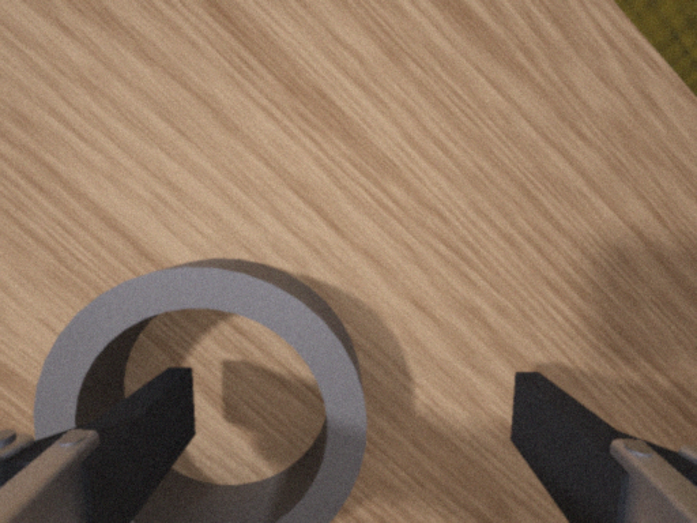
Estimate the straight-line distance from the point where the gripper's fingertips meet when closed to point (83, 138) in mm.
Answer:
127

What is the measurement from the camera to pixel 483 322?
128mm

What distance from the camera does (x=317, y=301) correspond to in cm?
11.6

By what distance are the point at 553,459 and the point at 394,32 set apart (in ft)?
0.445

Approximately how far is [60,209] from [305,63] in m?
0.098

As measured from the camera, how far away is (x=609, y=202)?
0.124m

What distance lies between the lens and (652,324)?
13.0cm

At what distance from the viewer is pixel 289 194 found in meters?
0.121

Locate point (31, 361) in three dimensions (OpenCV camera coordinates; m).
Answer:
(-0.115, 0.036, 0.126)

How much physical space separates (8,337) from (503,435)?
18.7 centimetres

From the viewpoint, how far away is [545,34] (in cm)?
11.7

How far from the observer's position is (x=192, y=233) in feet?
0.400

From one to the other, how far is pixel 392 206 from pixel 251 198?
0.050 metres

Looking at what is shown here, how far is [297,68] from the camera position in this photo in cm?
11.6

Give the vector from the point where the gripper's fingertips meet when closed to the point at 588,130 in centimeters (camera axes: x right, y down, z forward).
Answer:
(8.3, -9.2, 0.9)

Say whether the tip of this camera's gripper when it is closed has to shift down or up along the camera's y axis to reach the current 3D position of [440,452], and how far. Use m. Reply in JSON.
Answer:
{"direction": "down", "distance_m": 0.028}

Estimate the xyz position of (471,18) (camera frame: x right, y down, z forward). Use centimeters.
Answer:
(4.1, -8.1, 11.6)

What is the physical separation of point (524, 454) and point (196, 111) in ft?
0.495

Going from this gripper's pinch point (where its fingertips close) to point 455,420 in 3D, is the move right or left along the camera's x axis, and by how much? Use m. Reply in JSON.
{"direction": "right", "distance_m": 0.040}

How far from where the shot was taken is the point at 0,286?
0.401ft

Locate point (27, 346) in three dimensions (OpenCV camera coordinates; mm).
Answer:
(-116, 31, 125)

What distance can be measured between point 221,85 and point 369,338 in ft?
0.335
